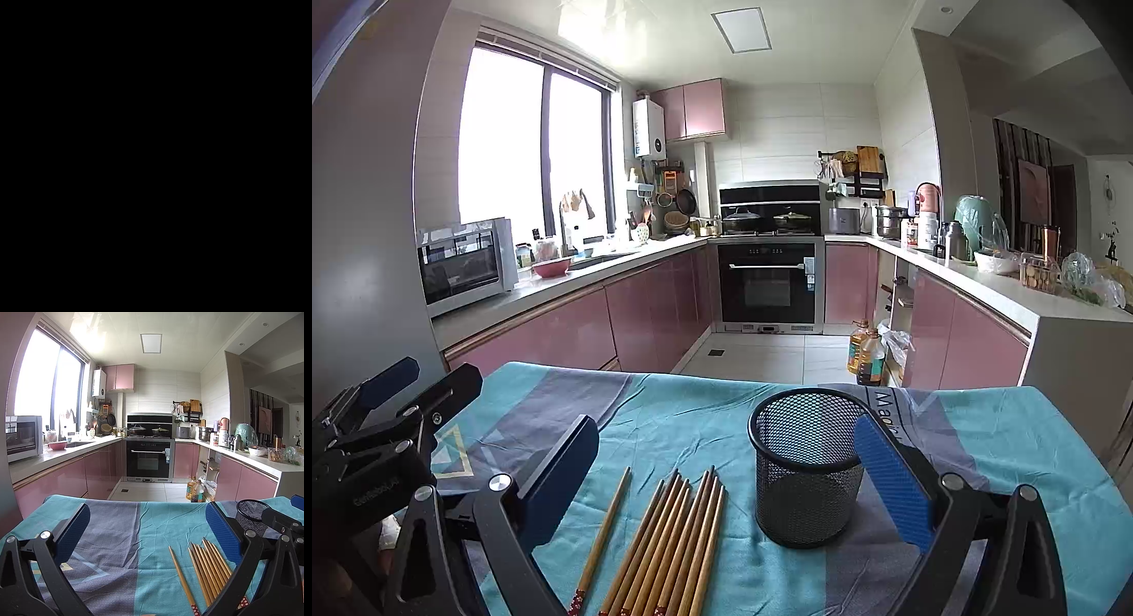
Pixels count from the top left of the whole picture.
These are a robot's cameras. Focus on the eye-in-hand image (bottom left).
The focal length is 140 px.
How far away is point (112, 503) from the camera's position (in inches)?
16.14

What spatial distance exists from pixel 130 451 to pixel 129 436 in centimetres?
32.6

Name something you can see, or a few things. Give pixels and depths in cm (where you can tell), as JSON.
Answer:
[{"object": "cup", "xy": [250, 515]}, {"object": "chopsticks", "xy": [210, 567], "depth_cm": 20.0}]

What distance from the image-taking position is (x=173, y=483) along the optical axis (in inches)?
101.62

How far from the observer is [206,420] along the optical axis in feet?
8.42

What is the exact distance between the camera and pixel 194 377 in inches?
102.40

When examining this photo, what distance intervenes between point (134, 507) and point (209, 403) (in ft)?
8.29

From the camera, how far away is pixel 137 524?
13.27 inches

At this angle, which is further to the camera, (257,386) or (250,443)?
(257,386)

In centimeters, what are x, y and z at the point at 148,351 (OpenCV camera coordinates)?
(-3.2, -184.6, 183.4)

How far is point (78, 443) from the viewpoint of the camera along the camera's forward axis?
1604mm

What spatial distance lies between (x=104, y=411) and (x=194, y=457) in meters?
1.93

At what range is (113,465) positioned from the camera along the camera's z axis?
2.08 meters

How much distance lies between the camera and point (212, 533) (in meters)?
0.30

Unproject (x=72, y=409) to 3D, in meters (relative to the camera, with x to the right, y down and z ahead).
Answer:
(-0.851, -0.588, 1.297)

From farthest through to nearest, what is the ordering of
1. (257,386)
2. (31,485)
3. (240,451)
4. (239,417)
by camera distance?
1. (257,386)
2. (239,417)
3. (240,451)
4. (31,485)

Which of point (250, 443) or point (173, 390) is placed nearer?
point (250, 443)

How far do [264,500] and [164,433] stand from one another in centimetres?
226.0
